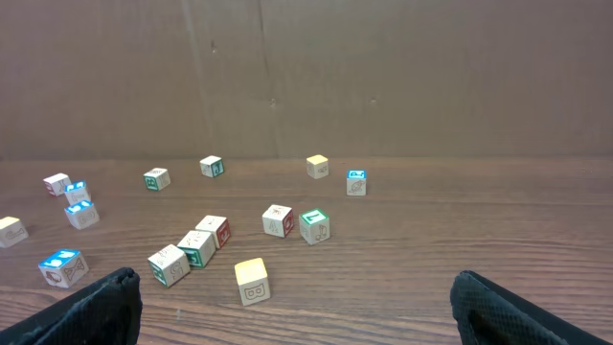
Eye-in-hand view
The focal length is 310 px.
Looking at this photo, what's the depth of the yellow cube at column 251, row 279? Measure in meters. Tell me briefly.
About 0.306 metres from the camera.

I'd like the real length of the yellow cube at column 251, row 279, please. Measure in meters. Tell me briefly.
I'd put the yellow cube at column 251, row 279 at 0.043 metres.

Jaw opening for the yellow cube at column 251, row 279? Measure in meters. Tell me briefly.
About 0.029 metres, judging by the image.

